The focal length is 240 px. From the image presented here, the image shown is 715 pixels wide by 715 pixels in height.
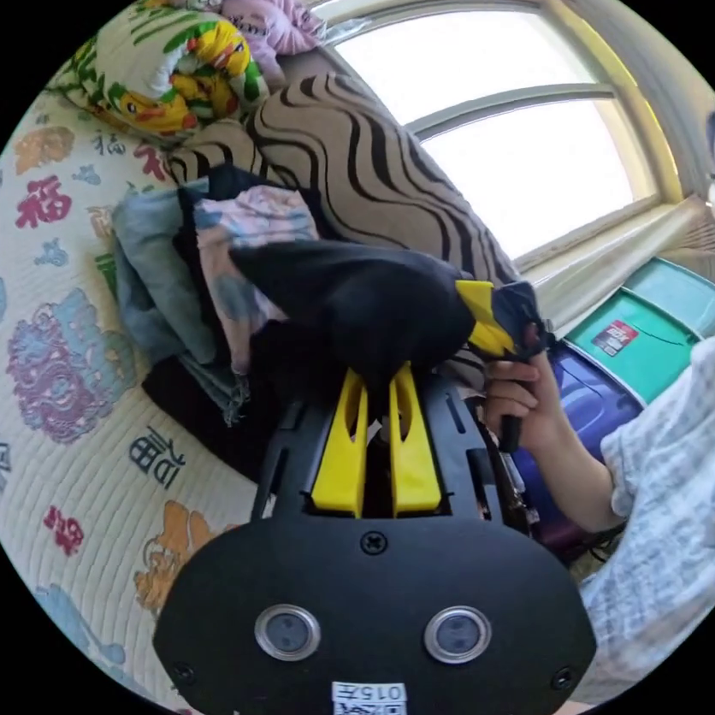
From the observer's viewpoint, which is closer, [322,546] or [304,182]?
[322,546]

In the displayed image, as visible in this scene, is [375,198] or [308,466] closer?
[308,466]

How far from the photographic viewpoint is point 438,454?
71 mm

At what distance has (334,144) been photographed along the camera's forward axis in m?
0.371

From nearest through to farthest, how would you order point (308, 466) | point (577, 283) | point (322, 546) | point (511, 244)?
point (322, 546) → point (308, 466) → point (577, 283) → point (511, 244)

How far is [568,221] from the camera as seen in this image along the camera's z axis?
2.209ft

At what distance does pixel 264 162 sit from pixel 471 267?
50.4 cm

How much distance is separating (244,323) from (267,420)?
0.133 m

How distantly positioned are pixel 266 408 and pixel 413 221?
430 mm

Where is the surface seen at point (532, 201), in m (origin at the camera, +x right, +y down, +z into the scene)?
(0.709, -0.653, 0.690)

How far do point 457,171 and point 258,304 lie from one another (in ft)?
2.992

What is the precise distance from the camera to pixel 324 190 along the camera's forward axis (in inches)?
16.09

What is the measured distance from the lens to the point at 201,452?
0.843ft

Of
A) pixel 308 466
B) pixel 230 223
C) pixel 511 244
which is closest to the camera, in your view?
pixel 308 466

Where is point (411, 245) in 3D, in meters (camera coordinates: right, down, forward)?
(0.106, -0.226, 0.441)

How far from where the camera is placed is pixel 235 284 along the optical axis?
0.256m

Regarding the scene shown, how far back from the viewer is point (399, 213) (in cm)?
42.2

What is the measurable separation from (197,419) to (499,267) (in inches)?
24.54

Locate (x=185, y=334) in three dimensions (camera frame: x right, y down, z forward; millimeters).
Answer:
(-217, -27, 258)

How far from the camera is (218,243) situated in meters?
0.225

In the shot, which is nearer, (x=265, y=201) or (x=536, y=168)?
(x=265, y=201)

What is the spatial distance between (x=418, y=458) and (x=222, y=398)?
297 mm

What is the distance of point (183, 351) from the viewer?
0.873 feet
